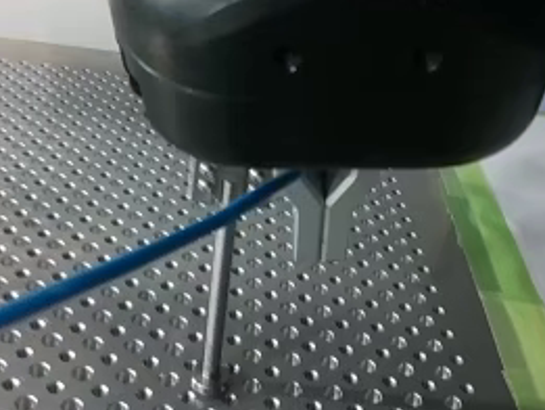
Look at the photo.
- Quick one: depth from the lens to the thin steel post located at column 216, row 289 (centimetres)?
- 27.0 cm.
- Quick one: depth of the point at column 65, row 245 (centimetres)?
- 38.3 cm.
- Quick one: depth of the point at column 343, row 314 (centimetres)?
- 36.0 cm.
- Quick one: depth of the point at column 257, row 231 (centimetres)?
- 42.3 cm.
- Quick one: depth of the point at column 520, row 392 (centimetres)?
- 32.5 cm.
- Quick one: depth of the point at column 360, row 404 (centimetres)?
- 30.4 cm.
